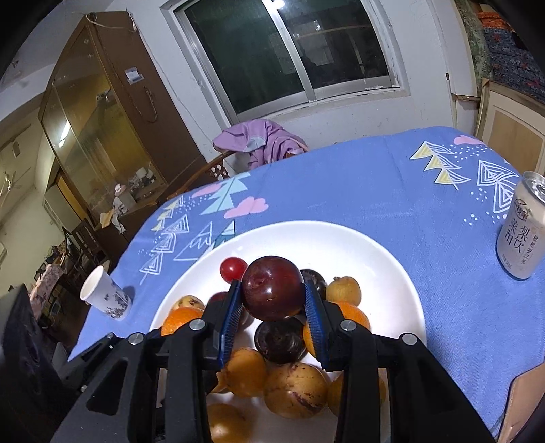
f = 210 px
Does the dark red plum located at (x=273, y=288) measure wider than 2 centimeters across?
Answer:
Yep
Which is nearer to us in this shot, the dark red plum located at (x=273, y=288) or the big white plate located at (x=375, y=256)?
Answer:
The dark red plum
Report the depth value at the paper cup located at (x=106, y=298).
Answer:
Approx. 24.5 centimeters
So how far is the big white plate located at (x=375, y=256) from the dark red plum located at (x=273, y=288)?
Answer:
Approx. 10.4 centimeters
